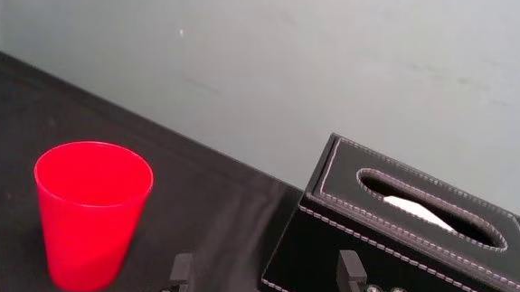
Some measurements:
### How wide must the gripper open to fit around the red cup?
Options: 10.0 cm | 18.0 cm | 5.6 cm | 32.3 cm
5.6 cm

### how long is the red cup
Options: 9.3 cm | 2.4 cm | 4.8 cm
9.3 cm

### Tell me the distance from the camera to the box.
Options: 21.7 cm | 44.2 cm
21.7 cm

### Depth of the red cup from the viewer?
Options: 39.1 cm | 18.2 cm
18.2 cm

